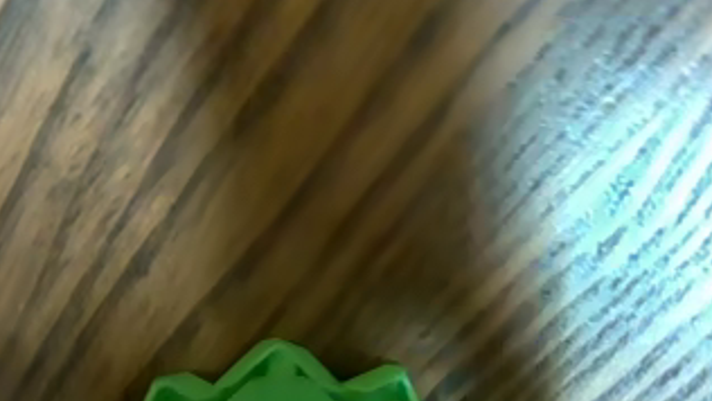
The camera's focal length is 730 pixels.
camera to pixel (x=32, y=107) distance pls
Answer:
7.9 cm
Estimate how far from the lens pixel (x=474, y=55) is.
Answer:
8.0 cm
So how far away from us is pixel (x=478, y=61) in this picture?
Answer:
8.0 cm
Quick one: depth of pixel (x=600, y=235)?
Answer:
9.0 cm
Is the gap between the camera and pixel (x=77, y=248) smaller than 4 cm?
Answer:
No
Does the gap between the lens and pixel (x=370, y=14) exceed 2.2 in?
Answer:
Yes
